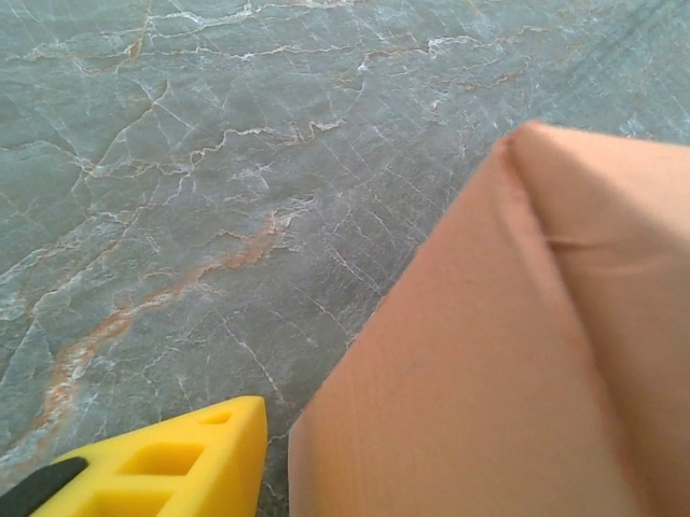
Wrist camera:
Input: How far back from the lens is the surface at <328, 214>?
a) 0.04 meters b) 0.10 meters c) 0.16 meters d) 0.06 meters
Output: c
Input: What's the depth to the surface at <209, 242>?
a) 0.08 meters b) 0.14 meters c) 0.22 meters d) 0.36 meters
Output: b
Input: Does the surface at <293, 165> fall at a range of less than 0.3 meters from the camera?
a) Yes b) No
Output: a
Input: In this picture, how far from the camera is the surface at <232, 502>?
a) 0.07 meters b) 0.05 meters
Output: a
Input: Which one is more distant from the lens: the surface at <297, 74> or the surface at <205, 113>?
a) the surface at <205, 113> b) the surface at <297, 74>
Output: b
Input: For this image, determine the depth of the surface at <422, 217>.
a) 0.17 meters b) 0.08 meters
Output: a
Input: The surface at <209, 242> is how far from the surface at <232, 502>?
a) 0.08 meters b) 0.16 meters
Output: a
